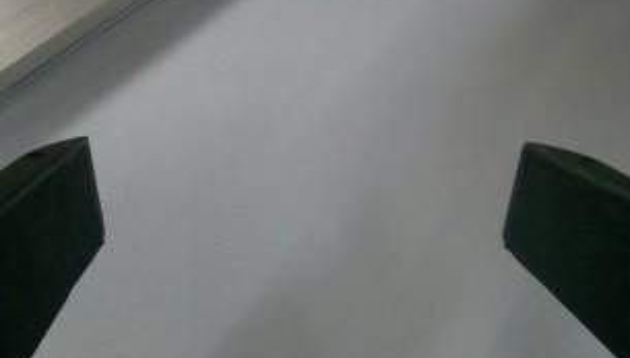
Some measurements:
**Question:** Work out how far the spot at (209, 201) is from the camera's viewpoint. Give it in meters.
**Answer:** Depth: 0.175 meters.

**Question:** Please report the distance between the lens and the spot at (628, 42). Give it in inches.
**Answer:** I'd say 9.0 inches.

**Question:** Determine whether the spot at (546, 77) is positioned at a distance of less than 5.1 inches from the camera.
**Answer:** No.

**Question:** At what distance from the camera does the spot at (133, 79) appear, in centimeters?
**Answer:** 21.2 centimeters from the camera.

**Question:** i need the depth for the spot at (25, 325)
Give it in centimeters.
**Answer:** Roughly 6.8 centimeters.

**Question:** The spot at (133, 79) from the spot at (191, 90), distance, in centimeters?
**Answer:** Roughly 3.1 centimeters.

